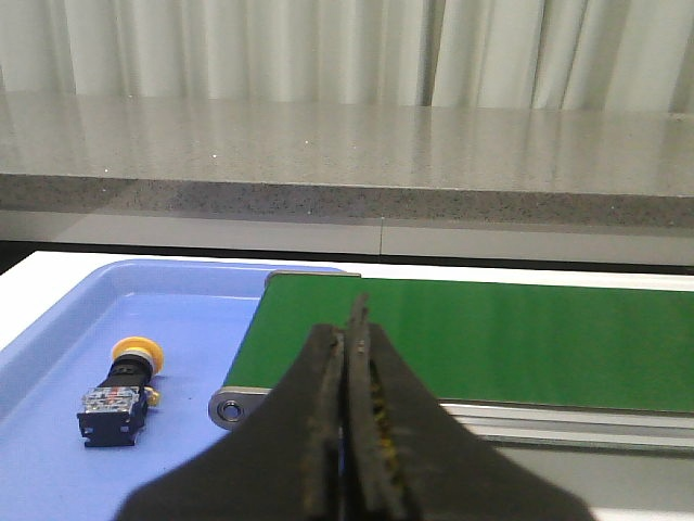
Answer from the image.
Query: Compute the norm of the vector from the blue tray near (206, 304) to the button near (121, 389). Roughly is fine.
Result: 174 mm
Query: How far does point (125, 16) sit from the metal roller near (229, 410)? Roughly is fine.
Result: 1080 mm
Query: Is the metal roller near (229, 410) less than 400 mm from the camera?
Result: Yes
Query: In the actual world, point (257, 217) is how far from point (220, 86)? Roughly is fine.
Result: 689 mm
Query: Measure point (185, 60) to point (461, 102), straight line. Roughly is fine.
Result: 622 mm
